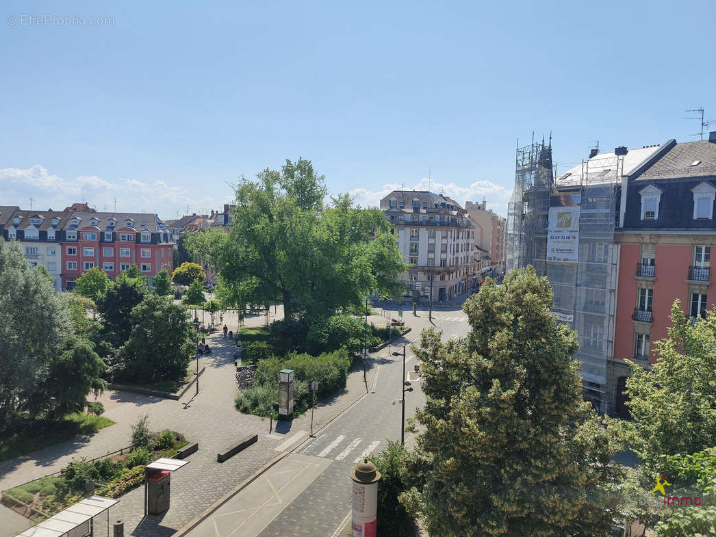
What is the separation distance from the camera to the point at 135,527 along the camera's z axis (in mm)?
16188

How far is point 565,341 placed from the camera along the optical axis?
1310cm

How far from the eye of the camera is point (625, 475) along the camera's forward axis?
13.6 metres

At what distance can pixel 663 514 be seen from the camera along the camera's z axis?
12.1m

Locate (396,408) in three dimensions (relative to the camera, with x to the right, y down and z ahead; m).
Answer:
(2.37, 8.59, 29.41)

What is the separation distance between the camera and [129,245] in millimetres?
74541

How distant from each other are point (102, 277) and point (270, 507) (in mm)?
49304

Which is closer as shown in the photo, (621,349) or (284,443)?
(284,443)

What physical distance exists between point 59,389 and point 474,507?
21.1m

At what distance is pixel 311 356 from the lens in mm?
33929

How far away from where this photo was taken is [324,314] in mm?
40936

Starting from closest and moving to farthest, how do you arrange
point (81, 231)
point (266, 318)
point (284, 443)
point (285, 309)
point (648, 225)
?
point (284, 443) → point (648, 225) → point (285, 309) → point (266, 318) → point (81, 231)

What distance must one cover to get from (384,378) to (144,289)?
19041 mm

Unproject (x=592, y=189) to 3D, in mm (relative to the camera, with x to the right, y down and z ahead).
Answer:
(14800, -5008, 30330)

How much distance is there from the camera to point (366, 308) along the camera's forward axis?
46233 millimetres

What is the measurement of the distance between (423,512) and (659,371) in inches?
471

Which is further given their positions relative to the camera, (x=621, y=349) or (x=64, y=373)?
(x=621, y=349)

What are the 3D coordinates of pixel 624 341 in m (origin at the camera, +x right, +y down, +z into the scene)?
(16.45, 4.48, 29.60)

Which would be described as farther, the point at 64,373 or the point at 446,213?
the point at 446,213

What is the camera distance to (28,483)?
18.5 m

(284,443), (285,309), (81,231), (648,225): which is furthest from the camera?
(81,231)

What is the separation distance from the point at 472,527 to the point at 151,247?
72.9 m

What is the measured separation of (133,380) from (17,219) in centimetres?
5748
